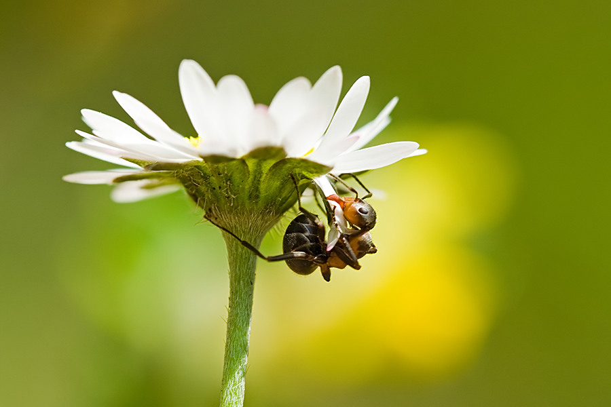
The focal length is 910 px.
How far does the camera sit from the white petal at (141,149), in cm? About 5.0 cm.
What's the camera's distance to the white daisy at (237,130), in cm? 5.0 cm or so.
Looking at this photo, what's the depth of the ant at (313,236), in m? 0.059 m or so.
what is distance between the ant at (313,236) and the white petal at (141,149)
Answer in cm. About 1.4 cm.
